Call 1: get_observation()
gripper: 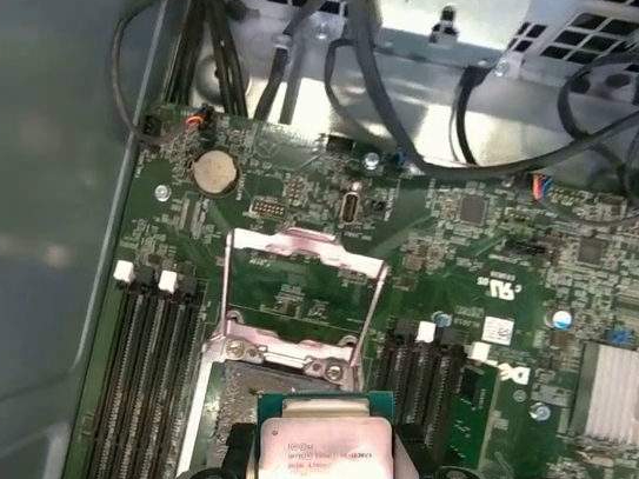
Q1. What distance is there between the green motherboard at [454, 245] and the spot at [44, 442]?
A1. 20.7 cm

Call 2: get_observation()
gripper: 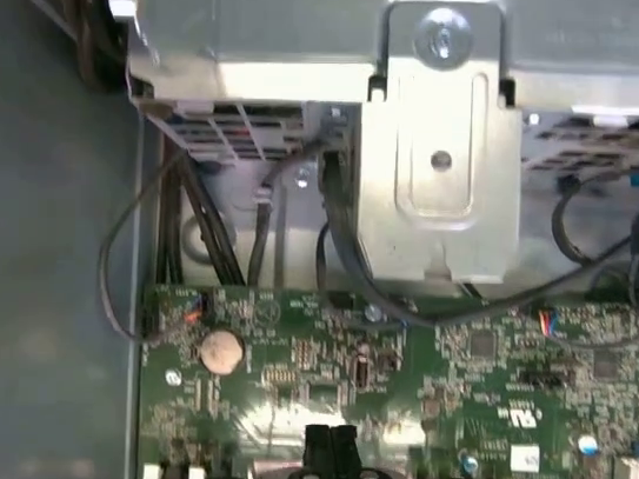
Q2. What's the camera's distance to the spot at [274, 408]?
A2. 21.8 cm

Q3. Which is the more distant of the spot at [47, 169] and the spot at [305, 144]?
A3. the spot at [305, 144]

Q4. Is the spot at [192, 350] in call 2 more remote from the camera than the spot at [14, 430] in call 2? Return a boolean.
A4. true

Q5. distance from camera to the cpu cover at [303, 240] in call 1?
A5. 22.0 cm

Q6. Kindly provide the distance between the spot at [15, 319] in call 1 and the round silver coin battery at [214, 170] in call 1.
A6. 10.3 cm

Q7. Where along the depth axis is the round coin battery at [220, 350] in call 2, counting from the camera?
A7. 21.3 cm

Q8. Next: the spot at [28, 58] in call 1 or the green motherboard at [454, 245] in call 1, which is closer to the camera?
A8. the spot at [28, 58] in call 1

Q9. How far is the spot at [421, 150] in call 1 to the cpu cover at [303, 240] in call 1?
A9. 7.7 cm

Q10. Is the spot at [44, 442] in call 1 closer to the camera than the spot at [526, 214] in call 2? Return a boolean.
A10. true

